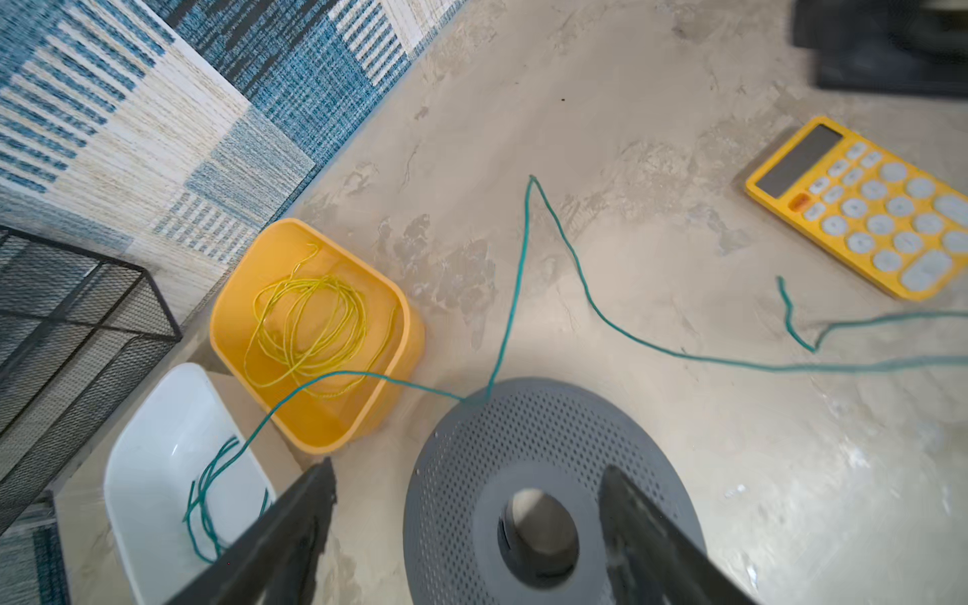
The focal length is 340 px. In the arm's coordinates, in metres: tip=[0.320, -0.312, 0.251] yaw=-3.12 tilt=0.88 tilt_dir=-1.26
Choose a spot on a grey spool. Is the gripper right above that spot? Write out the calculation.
Grey spool: pixel (542, 439)
Going straight down, the gripper lands at: (538, 453)
Error right in the picture ≈ 0.004 m
Error up in the picture ≈ 0.008 m
Picture right, in the arm's axes = (cos(yaw), sin(yaw)) = (cos(-3.12), sin(-3.12)) = (-1.000, -0.022)
Picture up, in the arm's axes = (-sin(yaw), cos(yaw)) = (0.022, -1.000)
Move = error right × picture right + error up × picture up = 0.004 × (-1.000, -0.022) + 0.008 × (0.022, -1.000) = (-0.004, -0.008) m
New position = tip + move = (0.320, -0.312) + (-0.004, -0.008) = (0.316, -0.320) m
Distance to move = √((-0.004)² + (-0.008)²) = 0.009 m
Lined up (within 0.02 m)? 0.009 < 0.02, so yes
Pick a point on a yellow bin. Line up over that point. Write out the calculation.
Yellow bin: pixel (320, 423)
Going straight down, the gripper lands at: (538, 453)
Error right in the picture ≈ -0.228 m
Error up in the picture ≈ 0.022 m
Picture right, in the arm's axes = (cos(yaw), sin(yaw)) = (cos(-3.12), sin(-3.12)) = (-1.000, -0.022)
Picture up, in the arm's axes = (-sin(yaw), cos(yaw)) = (0.022, -1.000)
Move = error right × picture right + error up × picture up = -0.228 × (-1.000, -0.022) + 0.022 × (0.022, -1.000) = (0.228, -0.017) m
New position = tip + move = (0.320, -0.312) + (0.228, -0.017) = (0.548, -0.329) m
Distance to move = √(0.228² + (-0.017)²) = 0.229 m
Lined up before the move (within 0.02 m)? 0.229 ≥ 0.02, so no
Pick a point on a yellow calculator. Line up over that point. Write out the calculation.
Yellow calculator: pixel (828, 179)
Going straight down, the gripper lands at: (538, 453)
Error right in the picture ≈ 0.247 m
Error up in the picture ≈ 0.193 m
Picture right, in the arm's axes = (cos(yaw), sin(yaw)) = (cos(-3.12), sin(-3.12)) = (-1.000, -0.022)
Picture up, in the arm's axes = (-sin(yaw), cos(yaw)) = (0.022, -1.000)
Move = error right × picture right + error up × picture up = 0.247 × (-1.000, -0.022) + 0.193 × (0.022, -1.000) = (-0.243, -0.198) m
New position = tip + move = (0.320, -0.312) + (-0.243, -0.198) = (0.077, -0.510) m
Distance to move = √((-0.243)² + (-0.198)²) = 0.313 m
Lined up before the move (within 0.02 m)? 0.313 ≥ 0.02, so no
